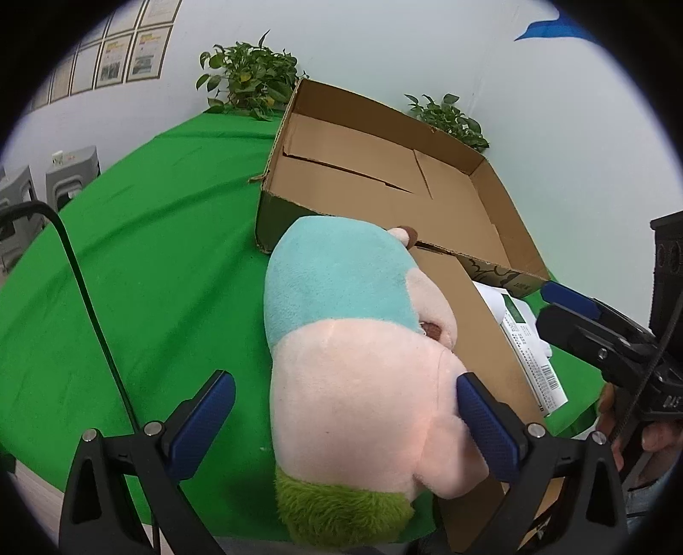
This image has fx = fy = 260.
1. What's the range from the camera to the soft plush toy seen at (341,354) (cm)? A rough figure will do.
10 centimetres
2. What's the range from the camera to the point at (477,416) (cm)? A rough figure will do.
8 centimetres
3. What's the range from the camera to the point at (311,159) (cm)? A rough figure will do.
33 centimetres
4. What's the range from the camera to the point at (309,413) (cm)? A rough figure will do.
9 centimetres
